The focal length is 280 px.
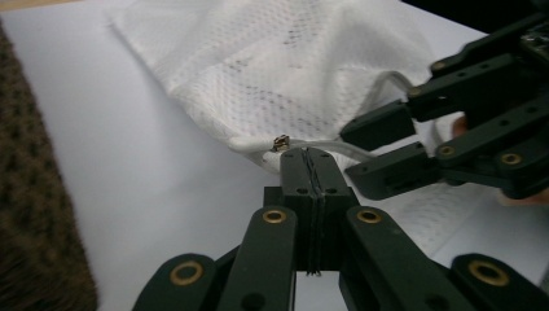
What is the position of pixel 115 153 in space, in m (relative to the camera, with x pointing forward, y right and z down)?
(0.187, -0.106, -0.001)

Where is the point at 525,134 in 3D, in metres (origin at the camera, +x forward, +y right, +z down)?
(0.111, 0.100, -0.009)

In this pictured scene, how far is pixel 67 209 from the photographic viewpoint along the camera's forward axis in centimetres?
14.2

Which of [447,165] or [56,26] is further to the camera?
[56,26]

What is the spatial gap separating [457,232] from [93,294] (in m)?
0.197

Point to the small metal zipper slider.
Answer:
(280, 141)

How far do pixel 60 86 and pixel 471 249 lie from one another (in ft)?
1.052

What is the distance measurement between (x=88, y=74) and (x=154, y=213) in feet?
0.531

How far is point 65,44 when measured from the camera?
0.272m

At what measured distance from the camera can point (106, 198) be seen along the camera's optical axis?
16.4cm

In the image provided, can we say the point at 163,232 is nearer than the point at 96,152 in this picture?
Yes

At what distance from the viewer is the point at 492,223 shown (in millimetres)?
175

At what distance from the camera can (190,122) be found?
21.2cm

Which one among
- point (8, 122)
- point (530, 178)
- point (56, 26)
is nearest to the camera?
point (530, 178)

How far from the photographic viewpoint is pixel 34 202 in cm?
11.1

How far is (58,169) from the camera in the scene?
161 millimetres

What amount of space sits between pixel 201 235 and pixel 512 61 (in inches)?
6.99

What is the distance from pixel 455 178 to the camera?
0.413 ft
